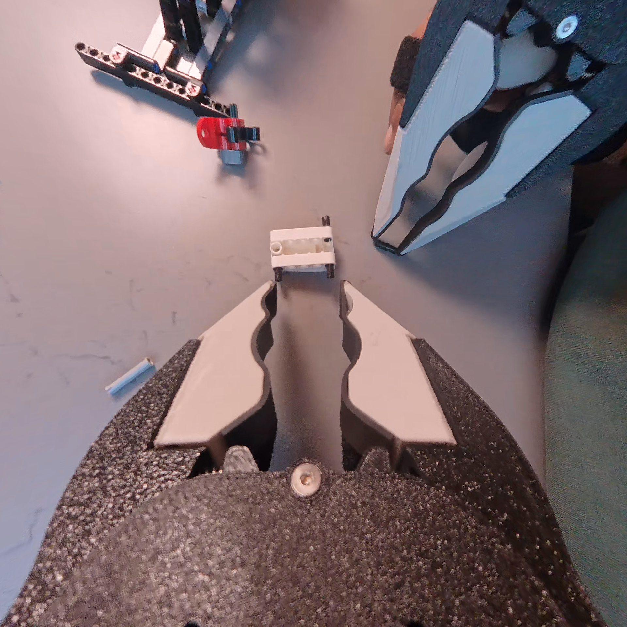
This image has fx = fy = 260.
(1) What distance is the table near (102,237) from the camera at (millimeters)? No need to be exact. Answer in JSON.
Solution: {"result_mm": 156}
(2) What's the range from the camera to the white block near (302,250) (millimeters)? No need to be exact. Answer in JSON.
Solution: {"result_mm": 162}
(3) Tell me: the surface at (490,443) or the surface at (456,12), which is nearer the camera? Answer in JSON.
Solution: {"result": "surface at (490,443)"}
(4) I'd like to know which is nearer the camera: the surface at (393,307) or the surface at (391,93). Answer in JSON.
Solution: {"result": "surface at (393,307)"}
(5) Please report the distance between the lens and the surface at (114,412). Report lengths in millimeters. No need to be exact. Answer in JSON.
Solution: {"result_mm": 139}
